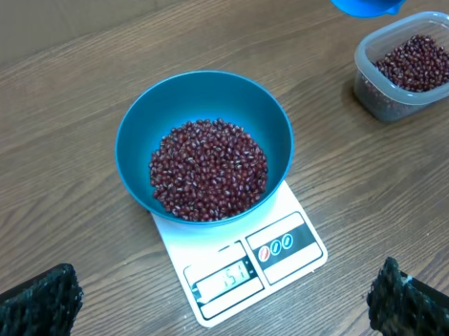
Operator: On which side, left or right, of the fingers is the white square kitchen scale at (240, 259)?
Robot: I'd say right.
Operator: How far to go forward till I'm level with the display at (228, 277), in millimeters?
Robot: Estimated 169 millimeters.
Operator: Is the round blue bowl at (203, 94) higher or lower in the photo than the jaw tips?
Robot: The round blue bowl at (203, 94) is higher in the photo.
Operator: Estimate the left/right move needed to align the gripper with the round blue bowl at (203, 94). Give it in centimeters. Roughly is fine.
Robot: 3 centimeters to the left to line up with the round blue bowl at (203, 94).
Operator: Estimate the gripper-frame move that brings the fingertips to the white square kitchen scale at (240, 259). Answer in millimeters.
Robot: In the end effector's own frame, reaching the white square kitchen scale at (240, 259) takes a move of 10 millimeters to the right, 153 millimeters down and 183 millimeters forward.
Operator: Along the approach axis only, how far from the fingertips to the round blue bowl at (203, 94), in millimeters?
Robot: 282 millimeters more.
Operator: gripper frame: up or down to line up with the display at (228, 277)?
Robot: To aim directly at the display at (228, 277), the end effector must shift, in its own frame, down.
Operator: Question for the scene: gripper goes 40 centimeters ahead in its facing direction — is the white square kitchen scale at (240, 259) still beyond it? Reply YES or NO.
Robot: NO.
